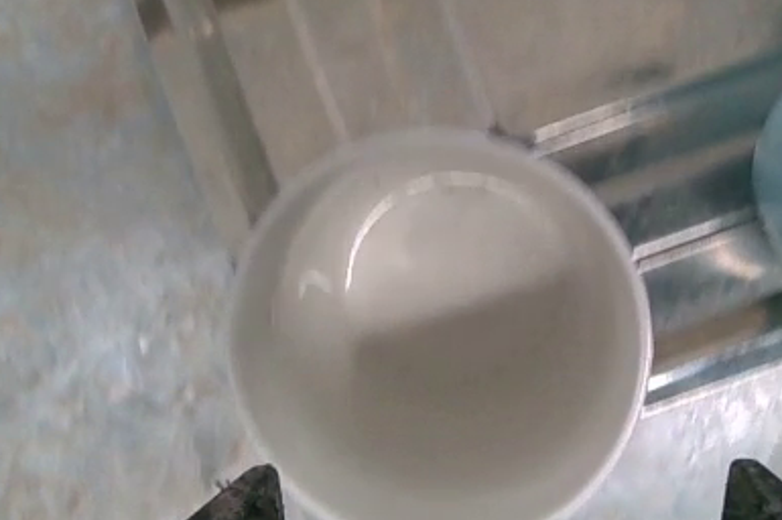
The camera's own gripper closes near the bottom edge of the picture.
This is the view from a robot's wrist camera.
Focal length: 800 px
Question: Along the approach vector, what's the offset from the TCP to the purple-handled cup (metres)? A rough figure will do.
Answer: ~0.13 m.

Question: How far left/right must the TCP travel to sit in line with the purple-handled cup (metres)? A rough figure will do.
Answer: Left by 0.02 m.

